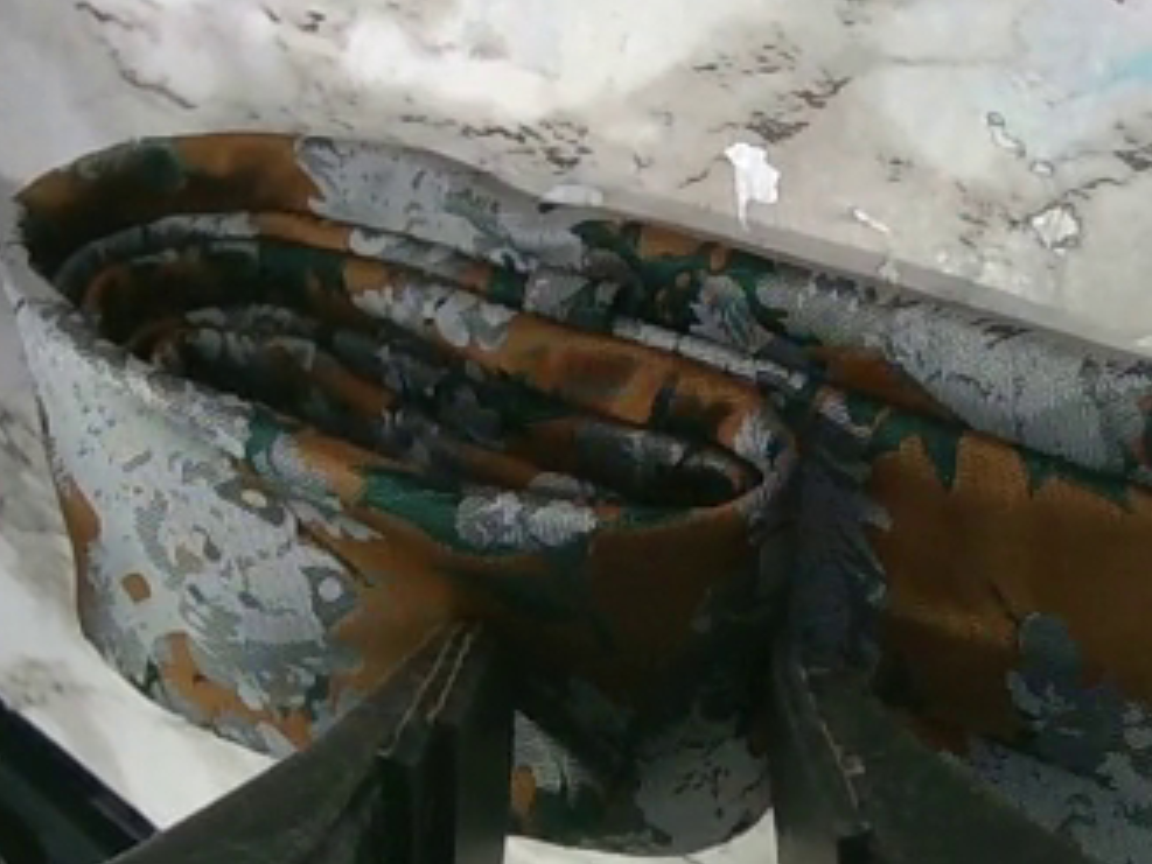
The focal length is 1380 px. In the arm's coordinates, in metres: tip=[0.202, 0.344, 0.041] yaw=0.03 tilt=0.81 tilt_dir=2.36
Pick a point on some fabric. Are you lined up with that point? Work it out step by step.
Fabric: pixel (369, 400)
Spot straight below the gripper: (633, 661)
Gap right in the image ≈ -0.041 m
Gap up in the image ≈ 0.022 m
Image right, in the arm's axes = (cos(yaw), sin(yaw)) = (cos(0.03), sin(0.03)) = (1.000, 0.030)
Image up, in the arm's axes = (-sin(yaw), cos(yaw)) = (-0.030, 1.000)
Move = gap right × image right + gap up × image up = -0.041 × (1.000, 0.030) + 0.022 × (-0.030, 1.000) = (-0.042, 0.021) m
New position = tip + move = (0.202, 0.344) + (-0.042, 0.021) = (0.160, 0.365) m
Distance to move = √((-0.042)² + 0.021²) = 0.047 m
Lined up (within 0.02 m)? 0.047 ≥ 0.02, so no
